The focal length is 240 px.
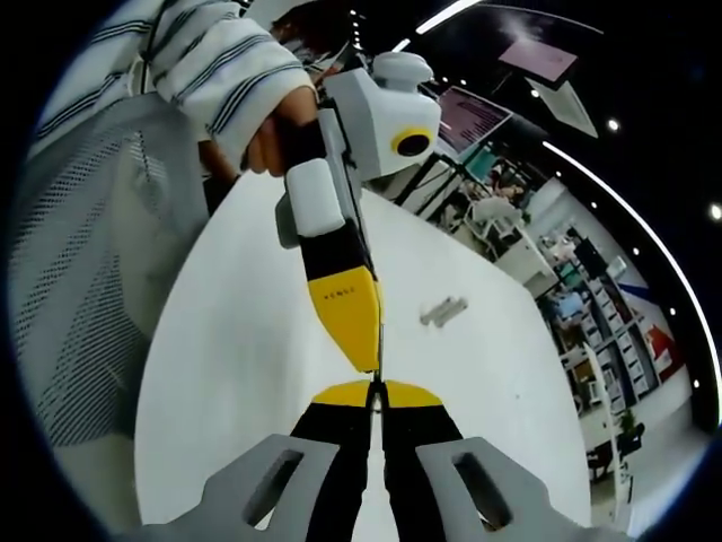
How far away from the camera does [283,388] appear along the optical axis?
0.615ft

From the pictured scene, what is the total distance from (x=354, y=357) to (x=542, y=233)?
19.751 feet

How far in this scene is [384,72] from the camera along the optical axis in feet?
0.348

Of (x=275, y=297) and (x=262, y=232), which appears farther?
(x=262, y=232)

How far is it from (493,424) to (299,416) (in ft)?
1.030

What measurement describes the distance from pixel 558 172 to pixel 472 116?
591.5 centimetres

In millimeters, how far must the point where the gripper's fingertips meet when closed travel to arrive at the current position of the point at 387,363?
155

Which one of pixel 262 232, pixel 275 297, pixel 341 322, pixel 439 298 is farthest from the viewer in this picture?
pixel 439 298

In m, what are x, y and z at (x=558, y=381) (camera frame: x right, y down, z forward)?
(0.662, 0.370, 0.595)

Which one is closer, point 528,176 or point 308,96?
point 308,96

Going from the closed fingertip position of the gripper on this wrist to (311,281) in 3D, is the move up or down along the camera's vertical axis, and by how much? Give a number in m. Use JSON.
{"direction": "up", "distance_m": 0.059}

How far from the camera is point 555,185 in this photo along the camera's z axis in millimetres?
4275

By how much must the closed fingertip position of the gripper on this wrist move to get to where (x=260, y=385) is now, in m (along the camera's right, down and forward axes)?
(-0.102, 0.033, 0.051)

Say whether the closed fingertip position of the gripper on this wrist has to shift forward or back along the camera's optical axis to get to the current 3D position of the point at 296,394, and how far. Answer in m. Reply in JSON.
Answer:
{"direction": "forward", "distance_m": 0.066}

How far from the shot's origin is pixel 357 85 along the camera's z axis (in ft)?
0.337

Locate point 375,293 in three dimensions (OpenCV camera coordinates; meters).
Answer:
(0.001, 0.007, 0.102)

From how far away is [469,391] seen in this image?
322 mm

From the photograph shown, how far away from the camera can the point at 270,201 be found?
0.332 meters

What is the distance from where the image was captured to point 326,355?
0.236m

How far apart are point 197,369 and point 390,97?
240mm

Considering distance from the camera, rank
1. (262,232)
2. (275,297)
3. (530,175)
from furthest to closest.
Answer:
(530,175)
(262,232)
(275,297)

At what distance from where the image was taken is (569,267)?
2.856m

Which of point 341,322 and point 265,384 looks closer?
point 341,322

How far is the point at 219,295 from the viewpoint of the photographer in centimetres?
20.3

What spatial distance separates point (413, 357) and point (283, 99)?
1.018 ft

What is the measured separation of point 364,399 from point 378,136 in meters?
0.137

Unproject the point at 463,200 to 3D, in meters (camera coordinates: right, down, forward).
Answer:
(0.977, -0.817, 2.356)
